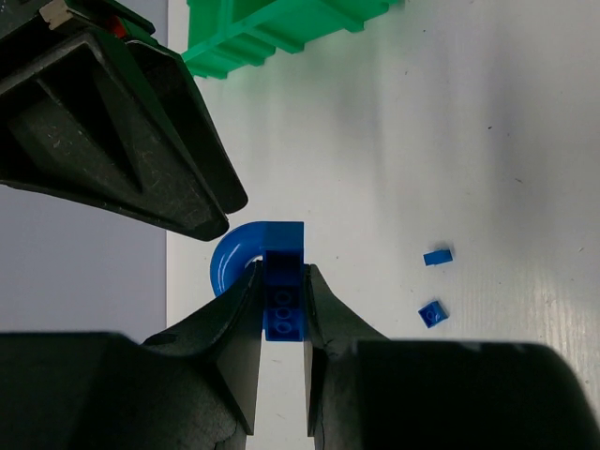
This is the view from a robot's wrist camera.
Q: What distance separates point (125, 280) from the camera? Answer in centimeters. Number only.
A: 62.0
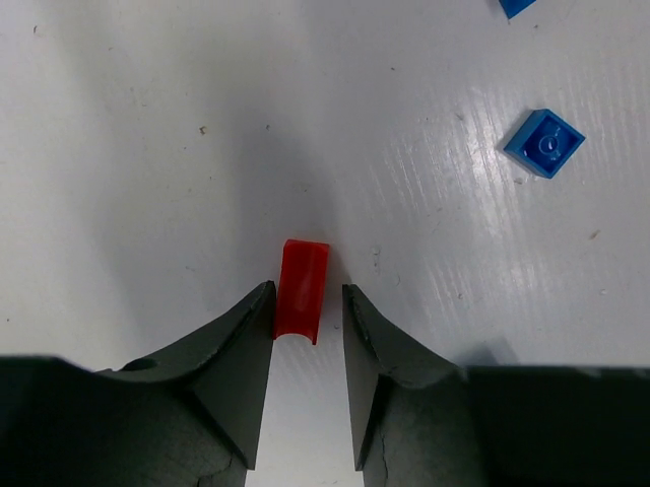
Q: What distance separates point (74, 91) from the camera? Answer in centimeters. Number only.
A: 13.6
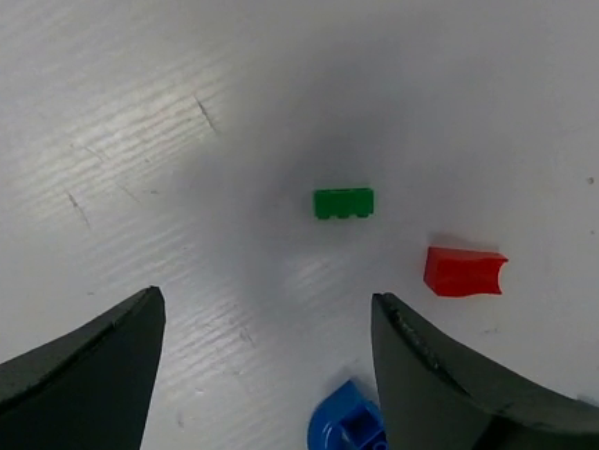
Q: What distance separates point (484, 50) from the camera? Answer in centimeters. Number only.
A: 21.5
